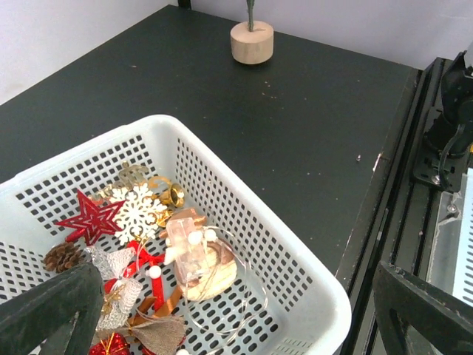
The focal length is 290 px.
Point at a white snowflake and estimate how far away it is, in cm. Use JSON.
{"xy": [135, 218], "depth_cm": 39.5}
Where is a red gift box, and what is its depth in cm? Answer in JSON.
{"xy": [119, 342], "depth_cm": 28.9}
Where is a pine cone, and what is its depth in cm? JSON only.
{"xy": [64, 255], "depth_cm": 34.8}
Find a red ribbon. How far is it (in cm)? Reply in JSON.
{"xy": [145, 258], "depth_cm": 37.3}
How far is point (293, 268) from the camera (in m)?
0.291
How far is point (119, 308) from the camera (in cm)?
32.0
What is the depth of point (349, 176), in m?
0.469
